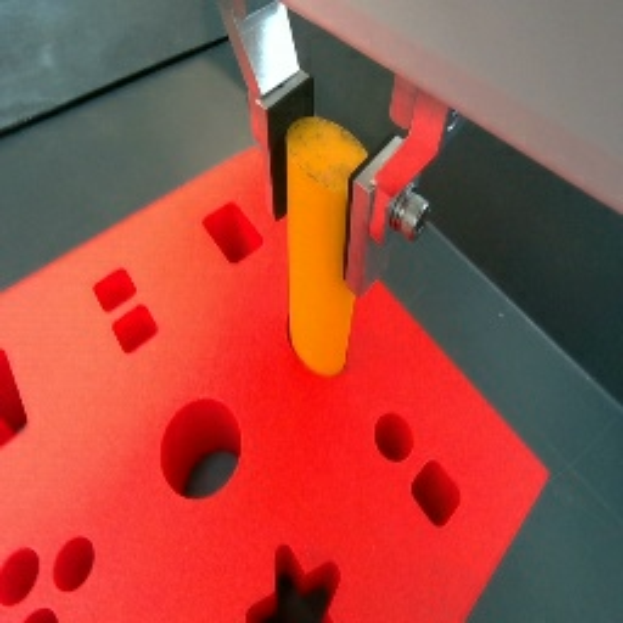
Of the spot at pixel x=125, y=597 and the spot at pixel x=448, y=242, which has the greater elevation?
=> the spot at pixel x=125, y=597
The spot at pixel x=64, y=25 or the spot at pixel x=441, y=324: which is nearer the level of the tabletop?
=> the spot at pixel x=441, y=324
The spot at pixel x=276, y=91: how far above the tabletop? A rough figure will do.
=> 14 centimeters
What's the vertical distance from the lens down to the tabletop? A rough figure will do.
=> 21 centimeters
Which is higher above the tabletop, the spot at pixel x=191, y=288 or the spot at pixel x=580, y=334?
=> the spot at pixel x=191, y=288
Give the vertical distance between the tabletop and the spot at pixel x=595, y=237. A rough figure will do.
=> 6 centimeters
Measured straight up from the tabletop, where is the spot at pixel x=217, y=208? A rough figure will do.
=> 5 centimeters
